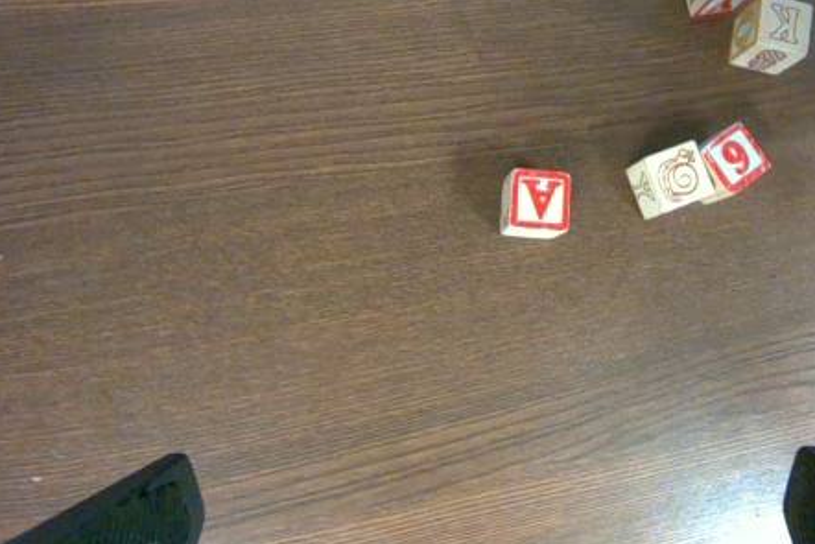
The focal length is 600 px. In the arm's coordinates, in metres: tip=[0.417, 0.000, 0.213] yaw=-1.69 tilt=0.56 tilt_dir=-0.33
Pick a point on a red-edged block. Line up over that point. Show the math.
Red-edged block: pixel (736, 159)
Going straight down, the gripper lands at: (440, 376)
Gap right in the image ≈ 0.152 m
Gap up in the image ≈ 0.114 m
Image right, in the arm's axes = (cos(yaw), sin(yaw)) = (cos(-1.69), sin(-1.69)) = (-0.119, -0.993)
Image up, in the arm's axes = (-sin(yaw), cos(yaw)) = (0.993, -0.119)
Move = gap right * image right + gap up * image up = 0.152 * (-0.119, -0.993) + 0.114 * (0.993, -0.119) = (0.095, -0.165) m
Goal = tip + move = (0.417, 0.000) + (0.095, -0.165) = (0.512, -0.165) m
Length of the move = sqrt(0.095^2 + (-0.165)^2) = 0.190 m
Lined up already (within 0.02 m)? 0.190 >= 0.02, so no
